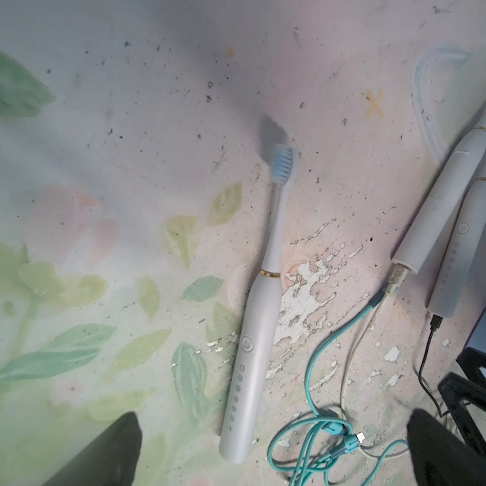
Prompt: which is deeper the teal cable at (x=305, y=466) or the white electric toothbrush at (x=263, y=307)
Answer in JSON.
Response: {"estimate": "teal cable"}

